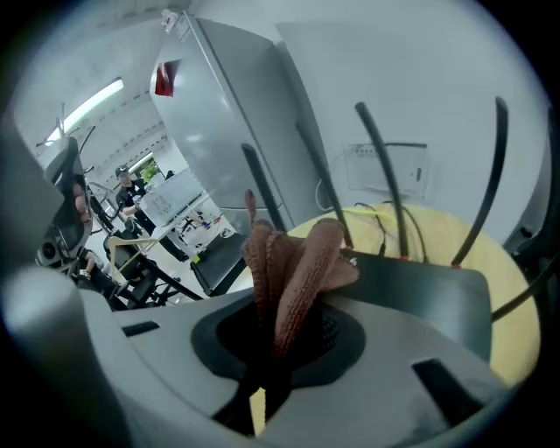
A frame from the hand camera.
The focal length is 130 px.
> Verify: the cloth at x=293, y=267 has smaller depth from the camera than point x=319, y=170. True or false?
True
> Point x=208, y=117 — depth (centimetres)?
Approximately 34.3 cm.
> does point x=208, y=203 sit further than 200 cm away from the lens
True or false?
True
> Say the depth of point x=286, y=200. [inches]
Maybe 21.9 in.
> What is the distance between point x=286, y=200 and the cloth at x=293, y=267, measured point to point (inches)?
Looks like 19.0 in.
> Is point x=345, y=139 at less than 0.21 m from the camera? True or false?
False
